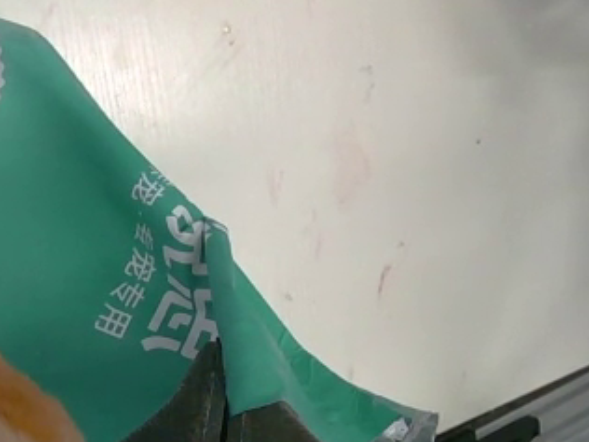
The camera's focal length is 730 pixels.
In this picture, how far from the camera is pixel x=526, y=297?
[1] 73.6 centimetres [2] 121.7 centimetres
Answer: 1
Say how much deeper pixel x=325, y=168 sits than pixel x=110, y=19.
[1] 11.0 centimetres [2] 17.8 centimetres
Answer: 1
farther from camera: pixel x=122, y=62 or pixel x=271, y=209?
[1] pixel x=271, y=209 [2] pixel x=122, y=62
Answer: 1
Compute the depth of pixel x=446, y=383 in camera coordinates.
[1] 34.7 centimetres [2] 18.0 centimetres [3] 67.0 centimetres [4] 129.1 centimetres
Answer: 3
How far is pixel x=271, y=209 located from pixel x=122, y=62?
[1] 5.7 centimetres [2] 9.2 centimetres [3] 24.4 centimetres [4] 15.0 centimetres
Answer: 4
what is distance of pixel x=269, y=275 to the camera
[1] 80.3 centimetres [2] 36.5 centimetres [3] 54.2 centimetres
Answer: 3
What is the direct line distance between pixel x=526, y=297 and pixel x=110, y=19?
[1] 48.7 centimetres [2] 23.0 centimetres
Answer: 1
